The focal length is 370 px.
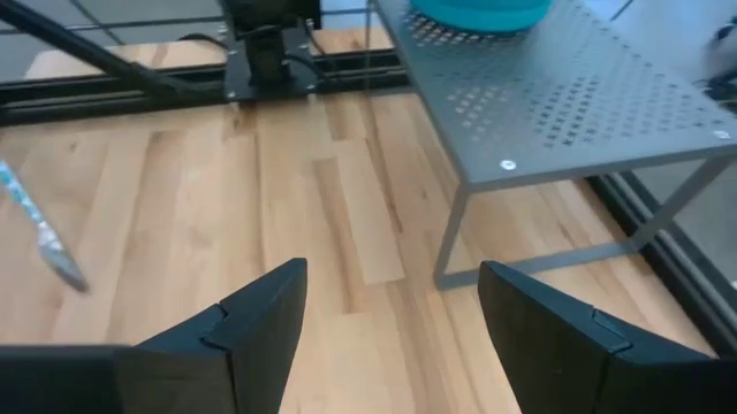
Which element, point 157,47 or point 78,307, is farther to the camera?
point 157,47

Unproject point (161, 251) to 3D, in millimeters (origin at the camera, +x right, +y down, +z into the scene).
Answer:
(-205, 43, 374)

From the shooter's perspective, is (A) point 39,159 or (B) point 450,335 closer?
(B) point 450,335

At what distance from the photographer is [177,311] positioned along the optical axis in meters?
0.34

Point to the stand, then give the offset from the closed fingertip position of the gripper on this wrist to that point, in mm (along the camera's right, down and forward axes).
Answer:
[576, 105], offset (154, -99, 179)

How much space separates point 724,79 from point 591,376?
116.35 inches

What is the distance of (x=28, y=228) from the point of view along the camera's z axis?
0.39 meters

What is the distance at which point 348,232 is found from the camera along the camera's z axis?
1.295 ft

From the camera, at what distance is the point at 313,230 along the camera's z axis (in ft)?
1.30

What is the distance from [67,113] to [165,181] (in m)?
0.19

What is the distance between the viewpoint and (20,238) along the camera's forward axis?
37.9 cm

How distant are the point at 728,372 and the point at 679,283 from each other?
0.41 metres

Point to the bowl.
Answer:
(484, 13)

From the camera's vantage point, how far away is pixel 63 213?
1.309 feet

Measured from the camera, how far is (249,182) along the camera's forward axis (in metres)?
0.43

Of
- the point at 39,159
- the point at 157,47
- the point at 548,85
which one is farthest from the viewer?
the point at 157,47

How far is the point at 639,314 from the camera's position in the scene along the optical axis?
35.0cm

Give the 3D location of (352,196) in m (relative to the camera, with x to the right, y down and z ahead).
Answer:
(-0.014, -0.015, 0.426)

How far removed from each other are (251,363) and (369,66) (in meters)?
0.55
